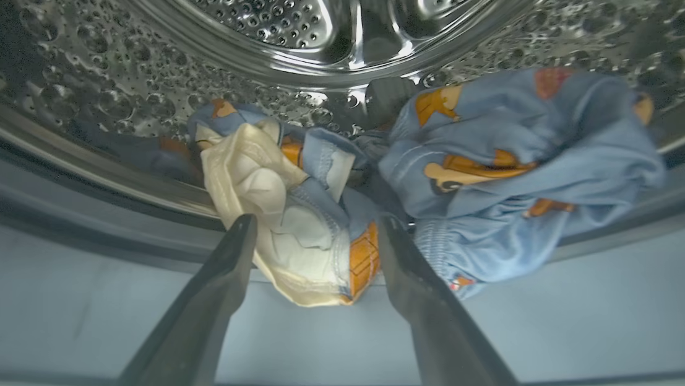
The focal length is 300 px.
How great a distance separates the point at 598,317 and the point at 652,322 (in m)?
0.017

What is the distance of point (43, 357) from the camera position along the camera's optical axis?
104mm

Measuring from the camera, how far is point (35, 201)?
4.48 inches

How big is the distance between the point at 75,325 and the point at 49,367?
0.016 meters

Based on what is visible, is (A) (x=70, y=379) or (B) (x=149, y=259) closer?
(A) (x=70, y=379)

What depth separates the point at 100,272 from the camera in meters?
0.129

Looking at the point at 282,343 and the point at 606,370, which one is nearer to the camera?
the point at 606,370

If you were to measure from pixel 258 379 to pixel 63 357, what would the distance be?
0.086 meters

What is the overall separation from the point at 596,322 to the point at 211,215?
0.196 m

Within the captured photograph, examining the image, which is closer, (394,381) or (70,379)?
(70,379)

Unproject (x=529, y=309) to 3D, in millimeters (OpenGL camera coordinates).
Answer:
(88, -55, -145)

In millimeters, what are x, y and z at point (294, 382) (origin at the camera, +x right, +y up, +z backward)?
(-26, -100, -158)

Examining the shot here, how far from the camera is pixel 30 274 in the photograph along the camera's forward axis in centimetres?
10.6

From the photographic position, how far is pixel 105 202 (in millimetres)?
139

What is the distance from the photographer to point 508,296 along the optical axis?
0.152 metres

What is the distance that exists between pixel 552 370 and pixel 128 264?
0.647 ft

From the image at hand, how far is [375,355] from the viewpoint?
16.1 cm

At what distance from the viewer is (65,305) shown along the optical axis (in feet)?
0.375

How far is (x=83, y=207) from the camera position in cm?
13.0

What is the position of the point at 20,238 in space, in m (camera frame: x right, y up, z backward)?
(-0.124, -0.018, -0.106)

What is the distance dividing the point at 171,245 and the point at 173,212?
18 mm
